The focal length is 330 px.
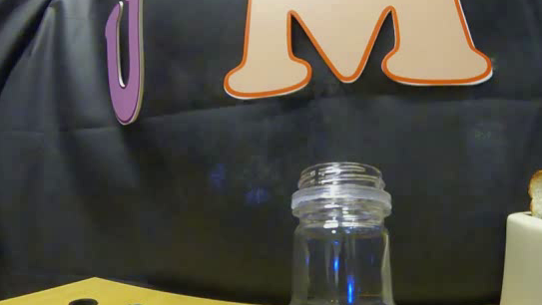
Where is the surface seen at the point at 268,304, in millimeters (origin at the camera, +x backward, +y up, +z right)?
(-452, -271, -16)

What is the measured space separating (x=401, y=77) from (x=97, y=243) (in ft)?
2.078

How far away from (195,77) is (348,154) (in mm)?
276

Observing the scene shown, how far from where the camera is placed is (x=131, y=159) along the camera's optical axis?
1.778 ft

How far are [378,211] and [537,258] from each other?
0.739ft

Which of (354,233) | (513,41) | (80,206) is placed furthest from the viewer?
(80,206)

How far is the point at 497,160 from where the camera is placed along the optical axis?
12.66 inches

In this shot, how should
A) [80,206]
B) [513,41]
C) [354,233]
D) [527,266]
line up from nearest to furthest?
[354,233]
[527,266]
[513,41]
[80,206]

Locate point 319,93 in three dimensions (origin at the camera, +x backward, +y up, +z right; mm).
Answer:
(-405, 89, 61)

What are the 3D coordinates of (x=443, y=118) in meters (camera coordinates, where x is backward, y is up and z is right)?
(-0.350, 0.055, 0.210)

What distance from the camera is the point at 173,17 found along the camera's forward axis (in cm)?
52.4

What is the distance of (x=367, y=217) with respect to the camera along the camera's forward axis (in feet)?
0.344

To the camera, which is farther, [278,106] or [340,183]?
[278,106]

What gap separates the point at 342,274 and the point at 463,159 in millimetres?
324

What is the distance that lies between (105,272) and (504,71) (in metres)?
0.817

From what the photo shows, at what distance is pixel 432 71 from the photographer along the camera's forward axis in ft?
1.167

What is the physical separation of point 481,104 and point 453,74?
2.24 inches

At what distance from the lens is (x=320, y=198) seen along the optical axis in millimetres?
111

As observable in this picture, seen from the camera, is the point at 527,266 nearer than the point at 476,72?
Yes

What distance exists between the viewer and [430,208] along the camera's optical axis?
35.2 centimetres

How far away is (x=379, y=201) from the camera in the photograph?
10.8 cm

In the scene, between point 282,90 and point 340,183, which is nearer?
point 340,183

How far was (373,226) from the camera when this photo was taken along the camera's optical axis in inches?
4.09
